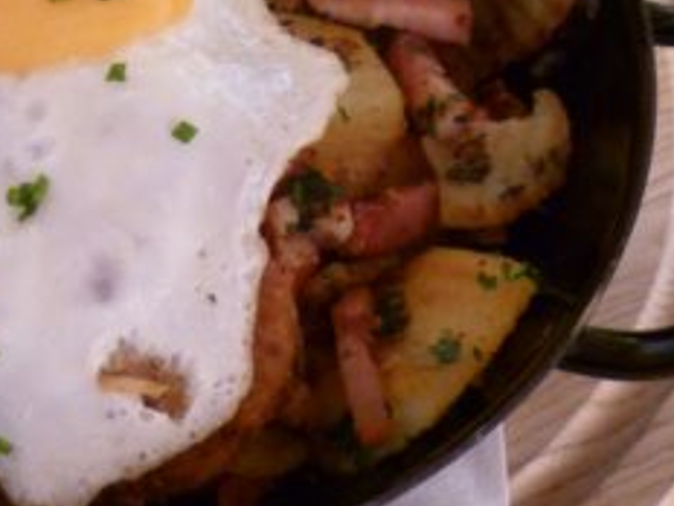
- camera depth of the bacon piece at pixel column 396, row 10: 0.417 m
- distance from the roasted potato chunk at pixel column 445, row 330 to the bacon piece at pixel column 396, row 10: 0.065 m
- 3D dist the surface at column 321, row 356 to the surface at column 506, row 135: 0.049 m
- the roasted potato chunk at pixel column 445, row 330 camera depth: 0.374 m
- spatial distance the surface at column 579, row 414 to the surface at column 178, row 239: 0.075 m
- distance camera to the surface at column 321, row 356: 0.386 m
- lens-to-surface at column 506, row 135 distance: 0.399 m
